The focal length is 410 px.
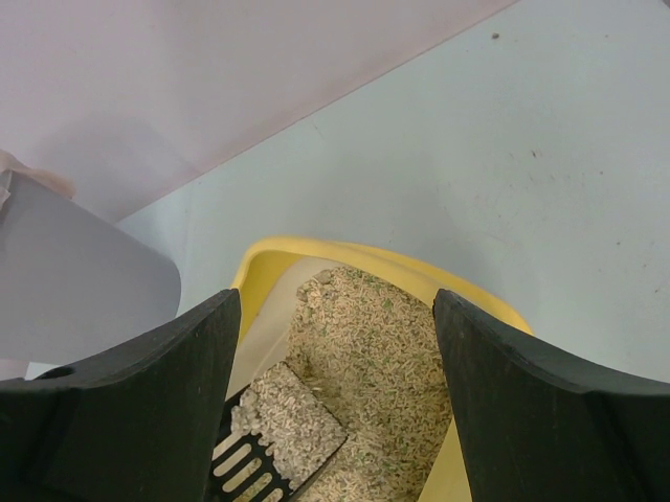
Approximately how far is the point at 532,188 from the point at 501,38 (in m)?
0.239

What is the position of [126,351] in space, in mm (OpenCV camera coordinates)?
(-46, 21, 88)

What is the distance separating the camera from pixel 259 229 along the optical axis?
605 millimetres

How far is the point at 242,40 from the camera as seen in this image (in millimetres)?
549

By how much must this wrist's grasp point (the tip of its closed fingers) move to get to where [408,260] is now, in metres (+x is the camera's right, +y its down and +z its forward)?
(0.057, -0.011, 0.182)

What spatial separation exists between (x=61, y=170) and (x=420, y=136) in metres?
0.633

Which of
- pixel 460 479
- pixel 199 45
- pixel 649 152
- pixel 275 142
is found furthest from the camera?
pixel 275 142

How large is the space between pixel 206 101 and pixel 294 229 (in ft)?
0.834

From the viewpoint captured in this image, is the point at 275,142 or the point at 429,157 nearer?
the point at 429,157

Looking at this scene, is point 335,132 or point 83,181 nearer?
point 335,132

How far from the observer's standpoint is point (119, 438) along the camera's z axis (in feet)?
0.225

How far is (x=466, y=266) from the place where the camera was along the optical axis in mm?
415

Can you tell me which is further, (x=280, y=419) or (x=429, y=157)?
(x=429, y=157)

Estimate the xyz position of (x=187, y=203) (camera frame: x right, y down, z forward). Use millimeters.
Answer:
(-274, -92, 737)

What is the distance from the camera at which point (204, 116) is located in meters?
0.651

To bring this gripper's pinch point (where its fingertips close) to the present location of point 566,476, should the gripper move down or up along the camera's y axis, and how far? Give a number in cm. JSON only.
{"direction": "down", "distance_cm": 2.0}

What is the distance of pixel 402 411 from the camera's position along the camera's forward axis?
0.359 metres

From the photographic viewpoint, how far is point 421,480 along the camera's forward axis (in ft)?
1.091

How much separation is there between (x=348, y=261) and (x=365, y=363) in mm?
128

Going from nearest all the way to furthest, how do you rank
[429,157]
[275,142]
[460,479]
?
1. [460,479]
2. [429,157]
3. [275,142]

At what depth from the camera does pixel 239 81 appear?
23.65 inches

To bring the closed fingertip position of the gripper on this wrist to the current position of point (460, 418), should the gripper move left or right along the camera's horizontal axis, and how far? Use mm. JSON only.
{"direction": "right", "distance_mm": 37}

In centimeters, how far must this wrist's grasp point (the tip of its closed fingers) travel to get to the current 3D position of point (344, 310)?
27.8

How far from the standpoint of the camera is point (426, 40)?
1.873ft

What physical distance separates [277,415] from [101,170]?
0.612 meters

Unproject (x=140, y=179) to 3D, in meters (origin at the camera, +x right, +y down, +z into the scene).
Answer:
(-0.371, -0.140, 0.759)

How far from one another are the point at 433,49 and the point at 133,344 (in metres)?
0.605
